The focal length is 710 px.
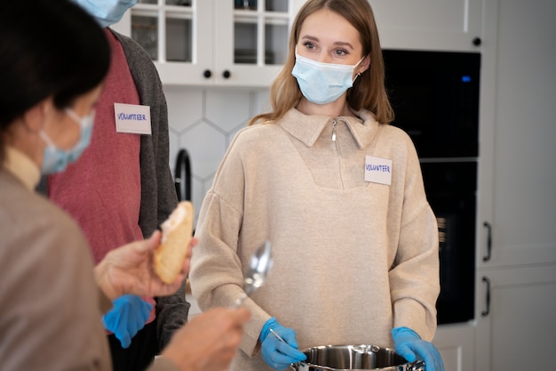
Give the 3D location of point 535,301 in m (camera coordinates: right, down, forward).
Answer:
(1.08, 0.49, 2.97)

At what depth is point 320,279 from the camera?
5.11ft

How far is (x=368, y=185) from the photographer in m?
1.61

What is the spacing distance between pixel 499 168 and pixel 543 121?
30 centimetres

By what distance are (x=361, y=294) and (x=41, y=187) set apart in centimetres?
74

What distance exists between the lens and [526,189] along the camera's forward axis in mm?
2928

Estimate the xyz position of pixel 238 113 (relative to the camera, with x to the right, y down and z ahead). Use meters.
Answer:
(-0.17, -0.31, 3.09)

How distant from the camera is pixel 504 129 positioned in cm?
287

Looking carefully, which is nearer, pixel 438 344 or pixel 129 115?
pixel 129 115

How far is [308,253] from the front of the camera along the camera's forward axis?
1552 mm

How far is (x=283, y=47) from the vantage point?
2791 mm

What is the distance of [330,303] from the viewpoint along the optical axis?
1.58 m

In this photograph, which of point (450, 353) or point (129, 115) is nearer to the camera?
point (129, 115)

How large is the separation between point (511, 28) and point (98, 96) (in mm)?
2418

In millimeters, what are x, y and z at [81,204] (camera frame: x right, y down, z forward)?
(-358, 34, 1283)

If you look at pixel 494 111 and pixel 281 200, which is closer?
pixel 281 200

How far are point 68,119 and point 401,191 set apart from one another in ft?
3.39

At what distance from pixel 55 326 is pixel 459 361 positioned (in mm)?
2397

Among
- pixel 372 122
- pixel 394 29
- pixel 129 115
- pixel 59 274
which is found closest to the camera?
pixel 59 274

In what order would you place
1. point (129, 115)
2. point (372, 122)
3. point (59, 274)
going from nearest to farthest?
1. point (59, 274)
2. point (129, 115)
3. point (372, 122)

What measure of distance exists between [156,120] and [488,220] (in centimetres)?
178

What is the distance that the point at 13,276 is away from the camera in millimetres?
682

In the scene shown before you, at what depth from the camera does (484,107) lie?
2.82 m
